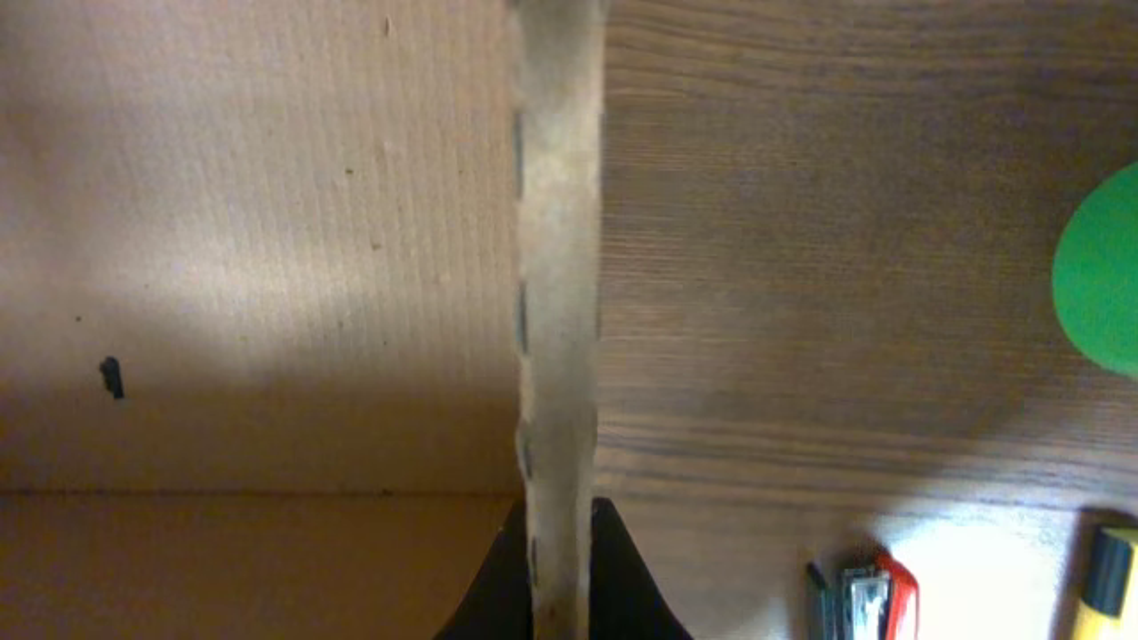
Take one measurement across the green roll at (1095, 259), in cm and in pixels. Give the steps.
True size ≈ 6.8 cm
Opposite edges: (1095, 189), (1095, 361)
Size in pixels = 361 − 189 = 172 px
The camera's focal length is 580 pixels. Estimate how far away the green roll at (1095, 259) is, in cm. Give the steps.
Depth = focal length × true size ÷ size in pixels = 580 × 6.8 ÷ 172 = 22.9 cm
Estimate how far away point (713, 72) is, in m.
0.218
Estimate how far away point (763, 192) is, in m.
0.225
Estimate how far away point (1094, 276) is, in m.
0.220
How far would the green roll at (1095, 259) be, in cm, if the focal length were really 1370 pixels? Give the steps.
Depth = focal length × true size ÷ size in pixels = 1370 × 6.8 ÷ 172 = 54.2 cm
